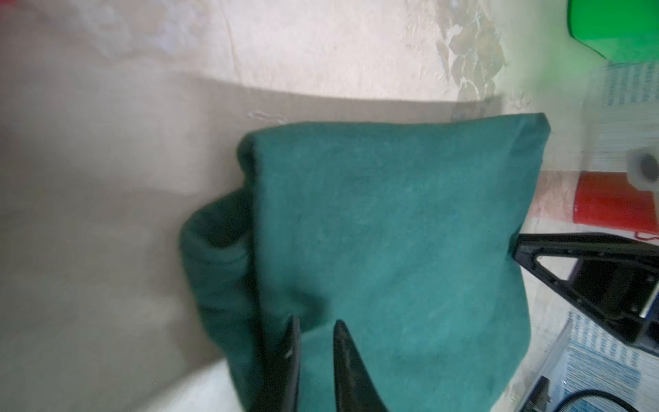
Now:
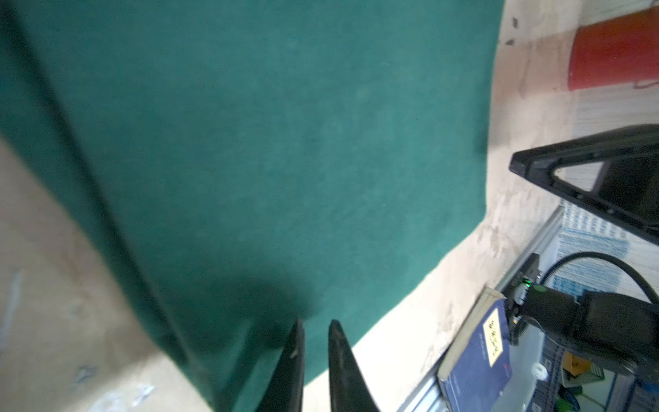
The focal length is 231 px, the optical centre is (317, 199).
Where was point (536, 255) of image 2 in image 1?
[546, 380]
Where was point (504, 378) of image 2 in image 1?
out of view
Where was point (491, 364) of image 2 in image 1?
out of view
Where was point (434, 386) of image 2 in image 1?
out of view
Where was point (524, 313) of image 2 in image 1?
out of view
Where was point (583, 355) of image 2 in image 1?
out of view
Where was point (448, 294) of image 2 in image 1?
out of view
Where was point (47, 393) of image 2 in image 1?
out of view
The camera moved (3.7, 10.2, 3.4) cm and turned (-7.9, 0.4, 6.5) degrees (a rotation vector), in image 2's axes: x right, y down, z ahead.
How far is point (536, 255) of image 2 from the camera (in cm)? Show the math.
In image 1: (546, 380)
Lens distortion: small, but non-square pixels can throw off triangulation
Estimated depth ≈ 42.1 cm
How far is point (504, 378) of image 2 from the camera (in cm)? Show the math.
In image 1: out of view, so can't triangulate
Estimated depth ≈ 35.3 cm
